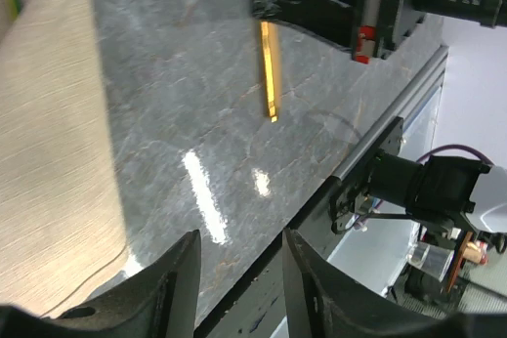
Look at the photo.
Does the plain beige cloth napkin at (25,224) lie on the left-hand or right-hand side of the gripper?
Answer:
Left
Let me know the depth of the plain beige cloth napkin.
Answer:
15.7 cm
